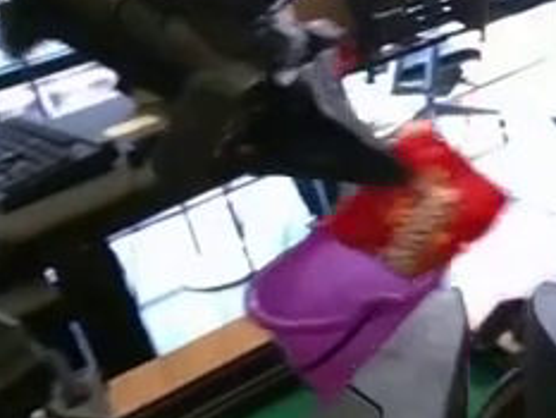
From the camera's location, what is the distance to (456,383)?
0.08 metres

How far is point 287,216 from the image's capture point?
3.17 metres

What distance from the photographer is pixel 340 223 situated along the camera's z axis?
42.4 centimetres

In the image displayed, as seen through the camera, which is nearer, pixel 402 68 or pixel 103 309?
pixel 103 309

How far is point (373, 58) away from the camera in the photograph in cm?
243.4

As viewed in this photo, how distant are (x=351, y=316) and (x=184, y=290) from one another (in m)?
2.38

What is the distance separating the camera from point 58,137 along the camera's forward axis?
115.2 cm

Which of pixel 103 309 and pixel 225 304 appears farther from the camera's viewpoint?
pixel 225 304

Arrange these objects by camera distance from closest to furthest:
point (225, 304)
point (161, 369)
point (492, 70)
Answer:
point (161, 369) < point (225, 304) < point (492, 70)

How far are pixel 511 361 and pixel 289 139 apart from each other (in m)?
0.35

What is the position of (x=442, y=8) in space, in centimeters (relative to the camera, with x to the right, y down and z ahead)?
(53.8, -65.2, 244.8)

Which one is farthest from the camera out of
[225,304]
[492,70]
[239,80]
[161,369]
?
[492,70]

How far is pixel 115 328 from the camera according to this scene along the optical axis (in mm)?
1043

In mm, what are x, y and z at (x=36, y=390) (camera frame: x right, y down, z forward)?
(-183, 142, 657)

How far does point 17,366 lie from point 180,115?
389 mm

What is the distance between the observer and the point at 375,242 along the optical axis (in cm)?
41.3

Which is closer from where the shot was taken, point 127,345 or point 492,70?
point 127,345

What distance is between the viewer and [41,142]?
116.5cm

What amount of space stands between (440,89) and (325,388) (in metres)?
3.22

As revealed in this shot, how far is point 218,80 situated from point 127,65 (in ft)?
0.28

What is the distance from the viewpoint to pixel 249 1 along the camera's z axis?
0.37 m

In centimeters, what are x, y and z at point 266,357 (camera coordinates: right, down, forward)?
(-0.7, 14.4, 77.4)

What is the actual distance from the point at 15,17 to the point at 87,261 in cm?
64.0
